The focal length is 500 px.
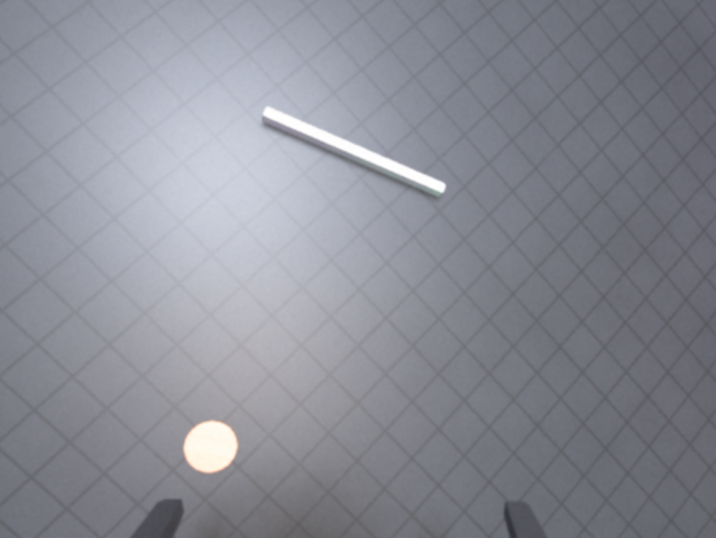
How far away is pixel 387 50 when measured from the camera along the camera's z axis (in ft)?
0.771

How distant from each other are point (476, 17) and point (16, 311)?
23.4 cm

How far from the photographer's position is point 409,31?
0.238 m

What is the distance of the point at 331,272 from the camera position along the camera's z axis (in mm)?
217

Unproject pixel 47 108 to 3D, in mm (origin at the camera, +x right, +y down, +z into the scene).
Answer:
(-118, -61, 203)

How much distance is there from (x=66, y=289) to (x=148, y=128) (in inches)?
2.78

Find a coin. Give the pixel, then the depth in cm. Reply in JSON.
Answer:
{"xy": [211, 446], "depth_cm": 19.6}

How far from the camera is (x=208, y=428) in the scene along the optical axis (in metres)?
0.197

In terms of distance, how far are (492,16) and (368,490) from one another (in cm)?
22.6

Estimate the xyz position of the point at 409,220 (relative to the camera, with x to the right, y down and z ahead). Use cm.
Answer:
(2.3, -2.1, 22.7)

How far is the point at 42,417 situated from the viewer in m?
0.188

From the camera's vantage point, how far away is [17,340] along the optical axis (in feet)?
0.624

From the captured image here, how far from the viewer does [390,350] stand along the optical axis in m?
0.217

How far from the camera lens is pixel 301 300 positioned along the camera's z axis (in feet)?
0.697
